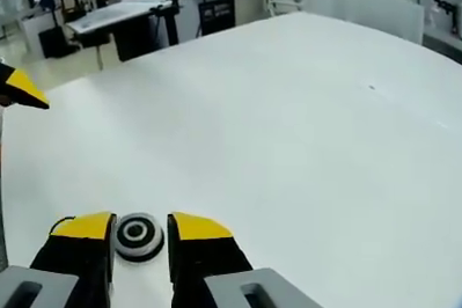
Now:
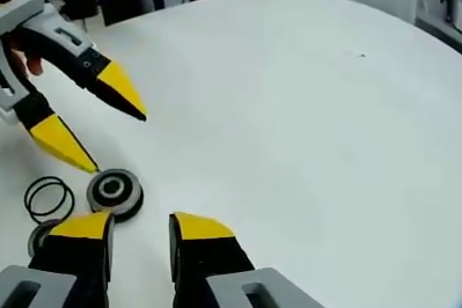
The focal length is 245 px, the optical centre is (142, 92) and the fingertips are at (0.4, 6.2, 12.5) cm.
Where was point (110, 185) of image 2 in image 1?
[134, 229]
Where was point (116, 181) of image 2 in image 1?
[139, 225]
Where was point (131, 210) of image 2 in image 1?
[153, 251]
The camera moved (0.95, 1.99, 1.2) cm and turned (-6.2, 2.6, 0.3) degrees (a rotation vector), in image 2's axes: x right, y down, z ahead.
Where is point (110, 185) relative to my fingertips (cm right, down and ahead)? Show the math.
Same point in image 1: (134, 229)
Lens distortion: too large to triangulate
Depth by eye ≈ 17.7 cm
Right of the camera ≈ -2.4 cm
Down from the camera ≈ 7.1 cm
From the fingertips = (right, down, depth) − fingertips = (-2.4, 7.1, 17.7) − (0.4, 6.2, 12.5) = (-2.8, 0.9, 5.2) cm
Between the fingers? no
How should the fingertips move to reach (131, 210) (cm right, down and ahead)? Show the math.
Same point in image 1: (153, 251)
Lens distortion: too large to triangulate
Depth by eye ≈ 16.5 cm
Right of the camera ≈ -0.8 cm
Down from the camera ≈ 8.6 cm
From the fingertips = (right, down, depth) − fingertips = (-0.8, 8.6, 16.5) − (0.4, 6.2, 12.5) = (-1.2, 2.4, 4.0) cm
Between the fingers? no
